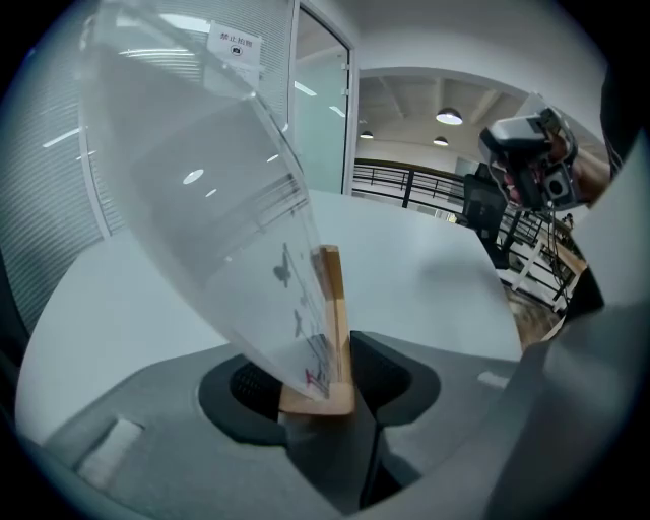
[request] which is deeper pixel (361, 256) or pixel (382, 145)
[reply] Of the two, pixel (361, 256) and pixel (382, 145), the farther is pixel (382, 145).
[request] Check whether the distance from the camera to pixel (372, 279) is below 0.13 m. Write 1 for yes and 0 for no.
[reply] 0
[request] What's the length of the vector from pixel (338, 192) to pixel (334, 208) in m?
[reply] A straight line from pixel (338, 192) to pixel (334, 208) would be 1.60 m long.
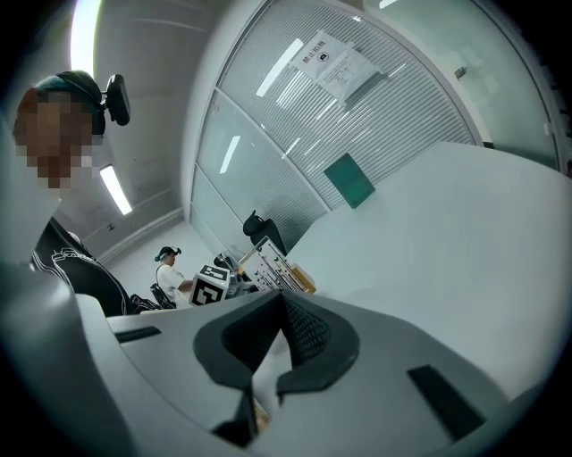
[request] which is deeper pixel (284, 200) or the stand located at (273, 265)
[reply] Of the two, pixel (284, 200) and the stand located at (273, 265), the farther is pixel (284, 200).
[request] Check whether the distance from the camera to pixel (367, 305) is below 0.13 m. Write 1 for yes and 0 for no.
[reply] 0
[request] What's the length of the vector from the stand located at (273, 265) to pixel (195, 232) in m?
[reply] A straight line from the stand located at (273, 265) to pixel (195, 232) would be 4.11 m long.
